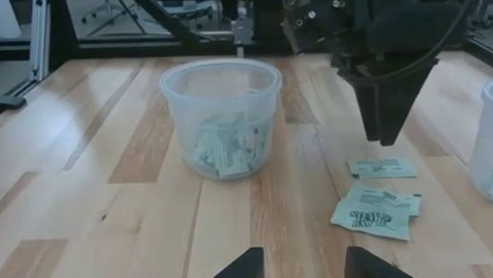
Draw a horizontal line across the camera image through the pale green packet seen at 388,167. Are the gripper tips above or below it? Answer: Below
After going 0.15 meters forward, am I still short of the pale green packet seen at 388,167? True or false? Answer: True
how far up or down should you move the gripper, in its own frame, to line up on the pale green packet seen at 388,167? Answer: Down by 0.048 meters
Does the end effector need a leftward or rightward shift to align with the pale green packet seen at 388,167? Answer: Right
